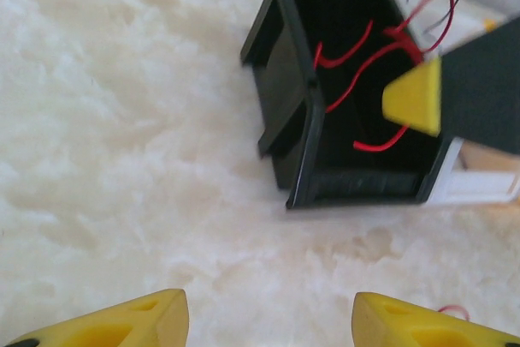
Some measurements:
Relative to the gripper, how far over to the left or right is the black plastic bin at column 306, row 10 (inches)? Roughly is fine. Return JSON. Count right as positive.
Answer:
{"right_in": 1}
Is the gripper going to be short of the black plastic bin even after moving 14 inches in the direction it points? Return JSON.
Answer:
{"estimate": false}
